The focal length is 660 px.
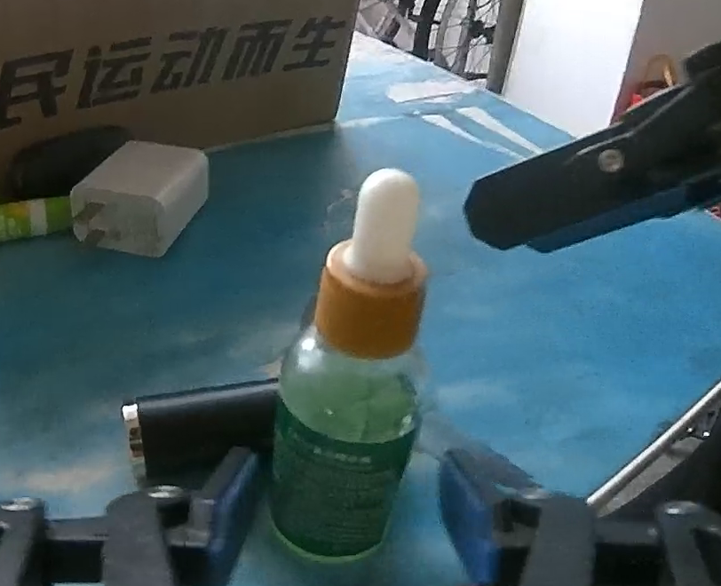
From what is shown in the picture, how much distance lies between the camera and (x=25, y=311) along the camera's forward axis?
0.223 m

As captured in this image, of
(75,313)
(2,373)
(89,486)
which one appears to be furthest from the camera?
(75,313)

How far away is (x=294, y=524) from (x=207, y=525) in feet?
0.191

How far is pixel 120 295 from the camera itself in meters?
0.239

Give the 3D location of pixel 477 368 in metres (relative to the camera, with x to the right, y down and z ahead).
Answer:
(0.042, 0.027, 0.234)

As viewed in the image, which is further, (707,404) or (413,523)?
(707,404)

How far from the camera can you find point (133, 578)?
7.6cm

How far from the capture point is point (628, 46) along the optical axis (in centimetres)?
117.2

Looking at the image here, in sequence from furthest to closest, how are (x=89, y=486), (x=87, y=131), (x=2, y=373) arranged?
(x=87, y=131) > (x=2, y=373) > (x=89, y=486)

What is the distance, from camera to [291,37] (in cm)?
34.1

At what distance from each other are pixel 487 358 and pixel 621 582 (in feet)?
0.503

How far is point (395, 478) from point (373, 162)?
9.61 inches

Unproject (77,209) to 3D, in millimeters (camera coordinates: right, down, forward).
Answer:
(-115, -35, 253)

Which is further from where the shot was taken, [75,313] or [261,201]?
[261,201]

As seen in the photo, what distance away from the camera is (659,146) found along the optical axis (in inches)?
5.07

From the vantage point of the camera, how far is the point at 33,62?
0.247 metres

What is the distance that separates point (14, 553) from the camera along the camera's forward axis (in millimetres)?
74

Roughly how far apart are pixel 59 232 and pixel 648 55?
1.275 m

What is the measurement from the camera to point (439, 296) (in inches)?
10.46

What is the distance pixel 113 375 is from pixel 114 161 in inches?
4.29

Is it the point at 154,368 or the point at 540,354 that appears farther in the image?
the point at 540,354

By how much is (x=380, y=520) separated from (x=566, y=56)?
135.7 cm

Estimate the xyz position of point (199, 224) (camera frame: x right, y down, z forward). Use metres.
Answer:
(-0.071, -0.031, 0.286)
